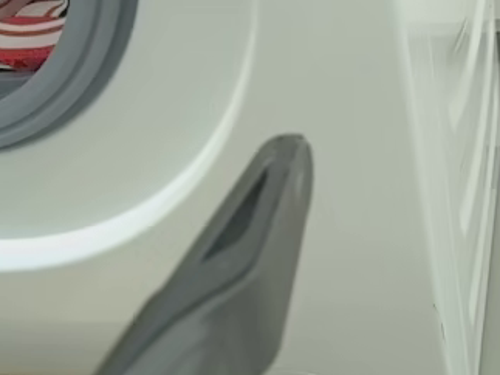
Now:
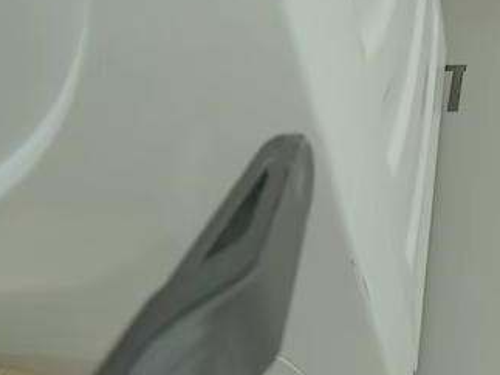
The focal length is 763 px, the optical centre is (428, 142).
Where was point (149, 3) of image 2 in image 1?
[297, 76]
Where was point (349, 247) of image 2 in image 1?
[433, 293]
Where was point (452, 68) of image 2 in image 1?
out of view
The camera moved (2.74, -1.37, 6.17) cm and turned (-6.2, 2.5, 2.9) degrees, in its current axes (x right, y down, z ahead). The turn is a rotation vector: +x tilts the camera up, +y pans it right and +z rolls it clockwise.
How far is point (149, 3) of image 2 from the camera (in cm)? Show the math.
Match in image 1: (297, 76)
Lens distortion: small
Corrected for the turn = (297, 76) rotated by (6.2, -2.5, -2.9) degrees = (255, -1)
Shift in x = 255 − 149 = 106 px
Pixels from centre = 255 − 428 = -173 px
Depth = (focal length × move right − pixels from centre × move ahead) / shift = (763 × 2.74 − (-173) × 6.17) / 106 = (2090.62 − (-1067.41)) / 106 = 3158.03 / 106 = 29.8 cm
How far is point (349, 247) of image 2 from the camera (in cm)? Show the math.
Match in image 1: (433, 293)
Lens distortion: small
Corrected for the turn = (433, 293) rotated by (6.2, -2.5, -2.9) degrees = (405, 209)
Shift in x = 405 − 349 = 56 px
Pixels from centre = 405 − 428 = -23 px
Depth = (focal length × move right − pixels from centre × move ahead) / shift = (763 × 2.74 − (-23) × 6.17) / 56 = (2090.62 − (-141.91)) / 56 = 2232.53 / 56 = 39.9 cm
